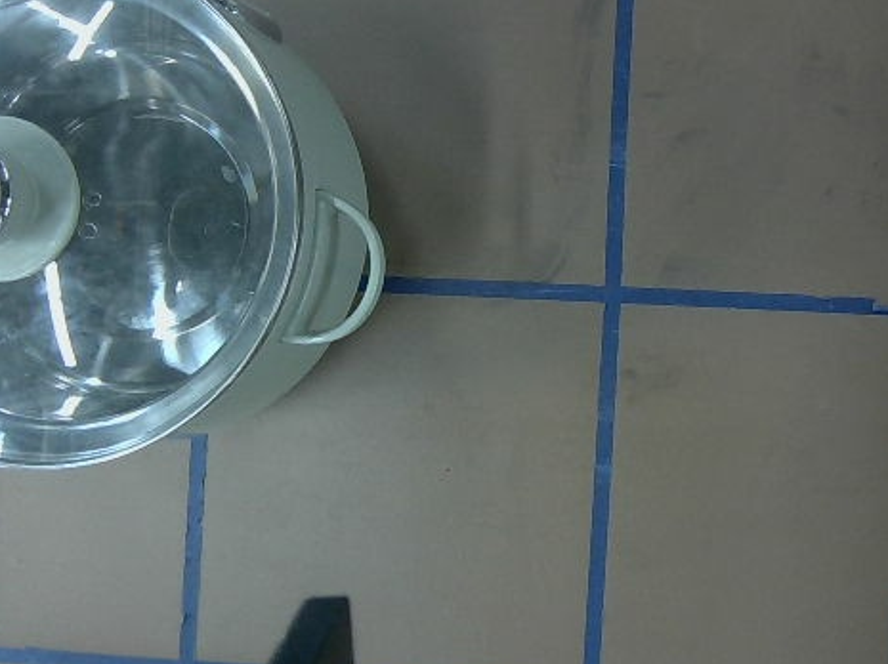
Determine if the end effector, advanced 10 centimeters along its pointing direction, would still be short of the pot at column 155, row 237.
yes
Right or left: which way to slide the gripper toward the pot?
left
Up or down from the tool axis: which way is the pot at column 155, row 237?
up
